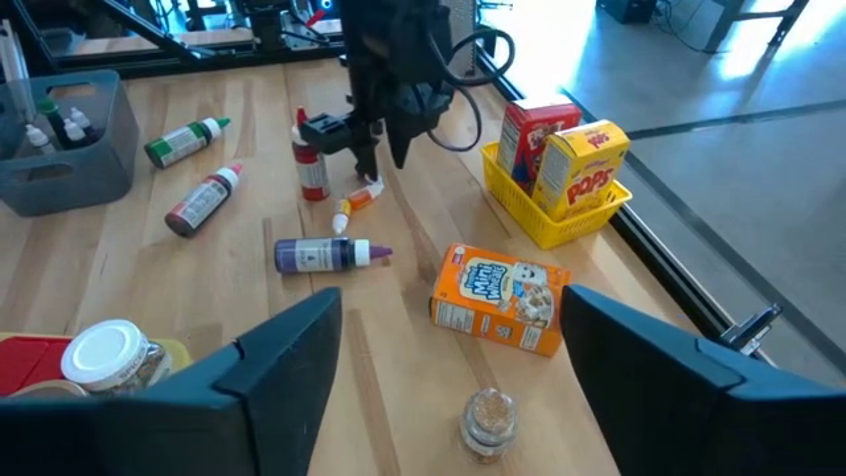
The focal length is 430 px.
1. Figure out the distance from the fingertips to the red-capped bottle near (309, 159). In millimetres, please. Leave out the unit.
413
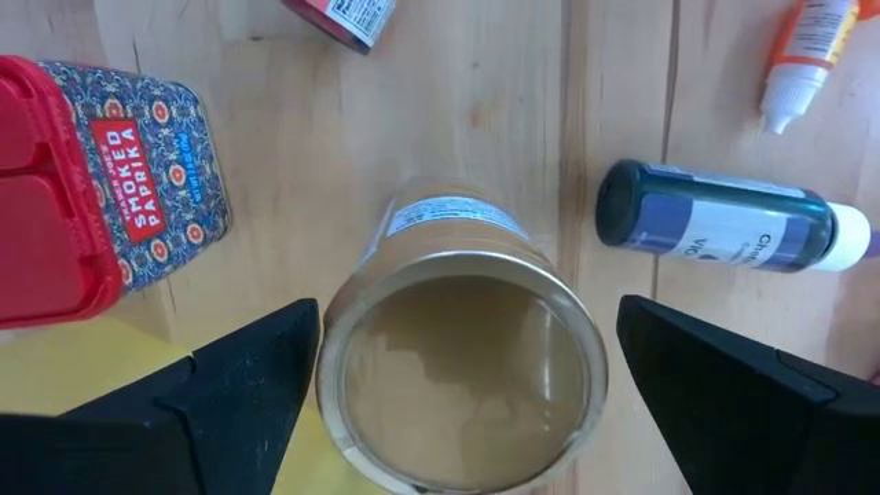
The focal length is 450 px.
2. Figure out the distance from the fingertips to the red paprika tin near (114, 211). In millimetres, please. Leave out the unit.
103
